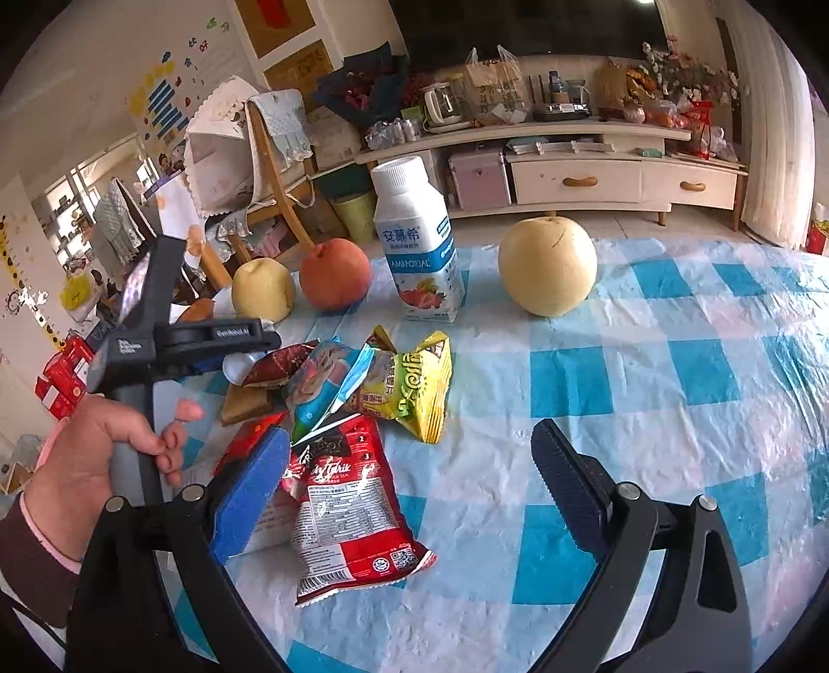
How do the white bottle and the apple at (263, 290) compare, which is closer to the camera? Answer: the white bottle
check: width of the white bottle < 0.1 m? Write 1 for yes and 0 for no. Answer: 1
